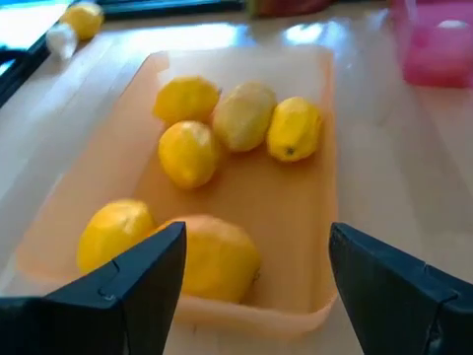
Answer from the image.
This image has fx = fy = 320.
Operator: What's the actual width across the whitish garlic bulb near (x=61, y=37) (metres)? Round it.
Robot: 0.05 metres
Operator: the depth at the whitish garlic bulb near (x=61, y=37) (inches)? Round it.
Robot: 19 inches
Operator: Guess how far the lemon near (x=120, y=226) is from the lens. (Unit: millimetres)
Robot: 207 millimetres
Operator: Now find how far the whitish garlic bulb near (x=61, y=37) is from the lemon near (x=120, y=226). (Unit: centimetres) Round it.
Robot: 43 centimetres
